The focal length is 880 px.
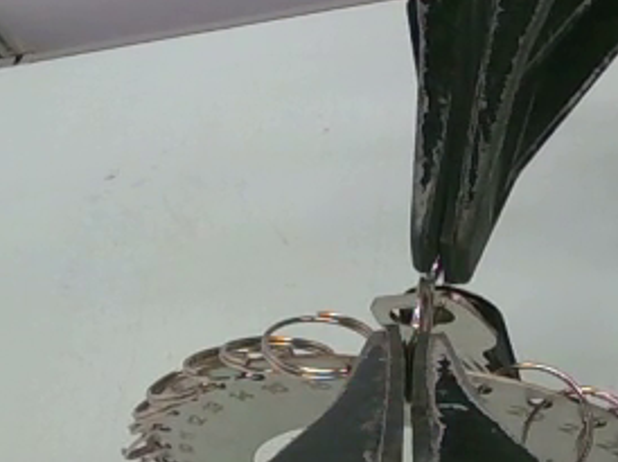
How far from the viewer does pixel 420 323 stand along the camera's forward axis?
16.6cm

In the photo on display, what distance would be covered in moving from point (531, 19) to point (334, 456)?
0.090 metres

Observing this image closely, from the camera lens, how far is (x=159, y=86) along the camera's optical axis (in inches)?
31.20

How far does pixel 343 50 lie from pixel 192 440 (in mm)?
556

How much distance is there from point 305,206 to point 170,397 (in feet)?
1.380

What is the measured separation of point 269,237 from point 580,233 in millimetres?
216

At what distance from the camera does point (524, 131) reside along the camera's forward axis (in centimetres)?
17.7

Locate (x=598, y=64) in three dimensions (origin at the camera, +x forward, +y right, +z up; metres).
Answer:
(0.188, 0.063, 0.037)

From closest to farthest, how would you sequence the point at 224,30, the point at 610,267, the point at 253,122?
1. the point at 610,267
2. the point at 253,122
3. the point at 224,30

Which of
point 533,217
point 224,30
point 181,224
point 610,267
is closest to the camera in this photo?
point 610,267

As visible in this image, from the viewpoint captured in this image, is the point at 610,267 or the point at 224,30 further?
the point at 224,30

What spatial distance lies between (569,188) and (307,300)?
0.187 metres

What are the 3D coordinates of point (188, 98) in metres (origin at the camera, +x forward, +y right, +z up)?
(0.768, -0.100, 0.113)

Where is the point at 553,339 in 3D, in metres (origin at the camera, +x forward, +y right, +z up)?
(0.498, 0.142, -0.063)

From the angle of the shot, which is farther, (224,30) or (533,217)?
(224,30)

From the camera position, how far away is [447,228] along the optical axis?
0.164 metres

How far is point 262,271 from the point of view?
611 mm

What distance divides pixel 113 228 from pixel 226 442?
1.596 ft

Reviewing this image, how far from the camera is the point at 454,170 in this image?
0.160m

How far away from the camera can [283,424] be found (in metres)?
0.214

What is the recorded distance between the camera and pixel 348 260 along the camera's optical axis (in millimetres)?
590

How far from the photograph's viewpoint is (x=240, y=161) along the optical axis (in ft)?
2.273
